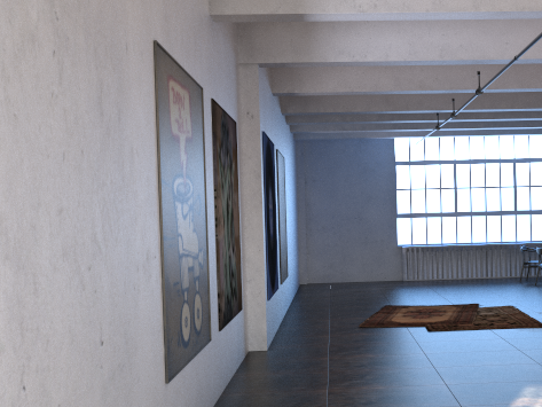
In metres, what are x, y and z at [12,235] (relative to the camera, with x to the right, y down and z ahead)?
(-0.85, 0.11, 3.52)

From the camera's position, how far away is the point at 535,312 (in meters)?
15.8

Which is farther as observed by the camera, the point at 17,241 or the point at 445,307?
the point at 445,307

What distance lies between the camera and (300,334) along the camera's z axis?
1406 cm

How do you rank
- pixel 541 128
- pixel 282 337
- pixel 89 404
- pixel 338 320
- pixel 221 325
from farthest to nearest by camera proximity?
pixel 541 128 > pixel 338 320 > pixel 282 337 > pixel 221 325 > pixel 89 404

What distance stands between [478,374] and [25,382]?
6.92 metres

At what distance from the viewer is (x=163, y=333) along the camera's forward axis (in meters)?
6.39

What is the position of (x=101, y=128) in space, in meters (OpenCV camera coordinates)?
(-0.78, -0.34, 4.91)

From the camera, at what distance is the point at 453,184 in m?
25.3

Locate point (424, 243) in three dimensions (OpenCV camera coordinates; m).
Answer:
(3.85, 1.00, 25.34)

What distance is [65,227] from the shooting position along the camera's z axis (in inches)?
165

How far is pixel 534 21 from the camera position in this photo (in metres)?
12.2

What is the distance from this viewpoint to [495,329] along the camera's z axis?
13600 mm

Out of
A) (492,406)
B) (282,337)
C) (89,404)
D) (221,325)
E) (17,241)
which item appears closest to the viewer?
(17,241)

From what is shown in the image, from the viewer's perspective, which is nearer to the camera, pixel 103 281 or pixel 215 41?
pixel 103 281

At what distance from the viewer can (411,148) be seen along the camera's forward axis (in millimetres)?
25406

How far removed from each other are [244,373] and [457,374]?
225 centimetres

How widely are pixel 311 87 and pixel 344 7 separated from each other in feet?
19.0

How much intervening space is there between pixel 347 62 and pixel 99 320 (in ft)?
26.8

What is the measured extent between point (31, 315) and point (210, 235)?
528cm

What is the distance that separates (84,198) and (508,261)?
846 inches

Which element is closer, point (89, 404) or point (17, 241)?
point (17, 241)

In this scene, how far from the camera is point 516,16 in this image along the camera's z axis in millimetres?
9604
